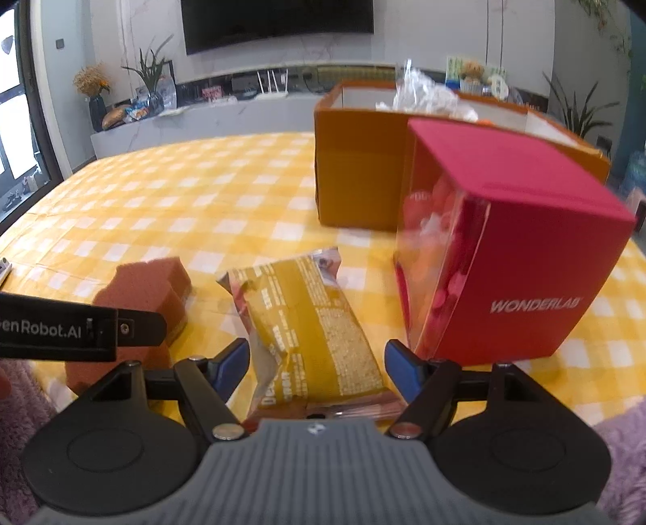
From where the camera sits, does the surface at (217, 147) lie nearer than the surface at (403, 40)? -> Yes.
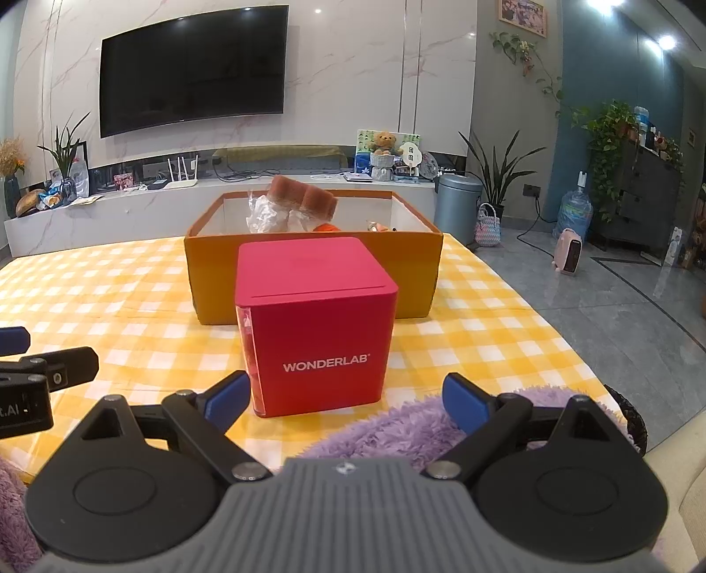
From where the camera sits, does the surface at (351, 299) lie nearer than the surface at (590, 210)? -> Yes.
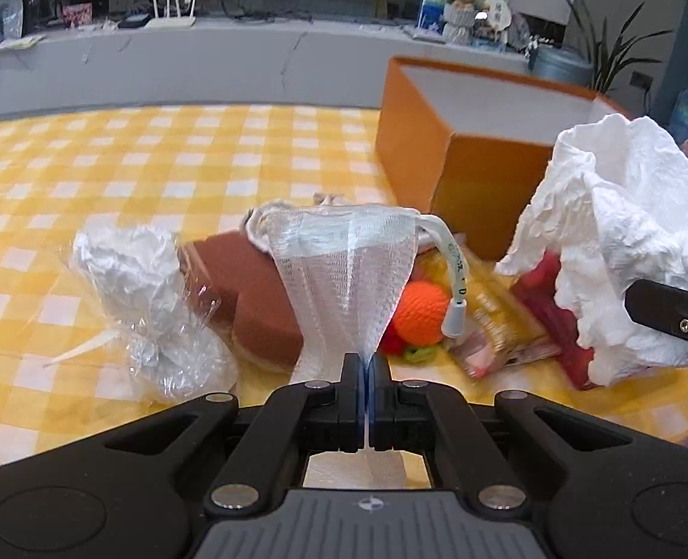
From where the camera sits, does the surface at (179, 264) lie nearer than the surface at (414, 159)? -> Yes.
